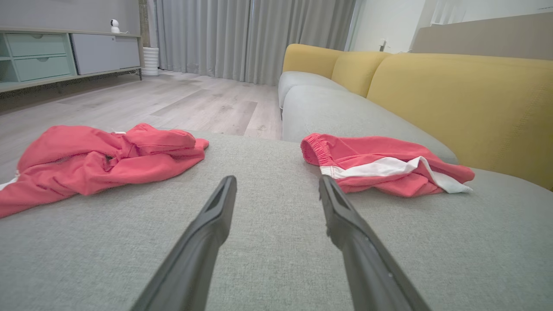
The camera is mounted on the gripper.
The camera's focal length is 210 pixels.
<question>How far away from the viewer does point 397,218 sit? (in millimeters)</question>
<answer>approx. 272 millimeters</answer>
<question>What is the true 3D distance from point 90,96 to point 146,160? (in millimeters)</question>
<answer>approx. 2150 millimeters</answer>
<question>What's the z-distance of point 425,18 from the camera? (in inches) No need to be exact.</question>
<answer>approx. 61 inches</answer>
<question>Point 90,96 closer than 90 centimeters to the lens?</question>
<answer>no</answer>
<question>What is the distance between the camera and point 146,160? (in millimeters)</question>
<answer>approx. 276 millimeters</answer>
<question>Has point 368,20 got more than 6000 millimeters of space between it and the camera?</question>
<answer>no</answer>
